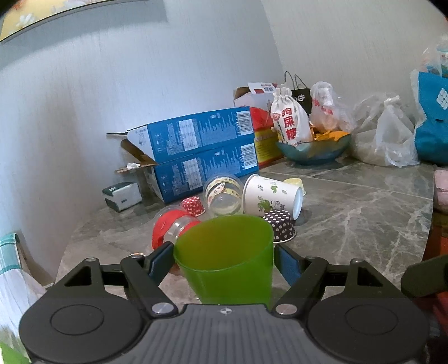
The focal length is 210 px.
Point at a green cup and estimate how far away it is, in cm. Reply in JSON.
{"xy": [224, 261], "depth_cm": 17.2}
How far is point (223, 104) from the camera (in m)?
0.830
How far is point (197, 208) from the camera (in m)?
0.405
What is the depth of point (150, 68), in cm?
64.0
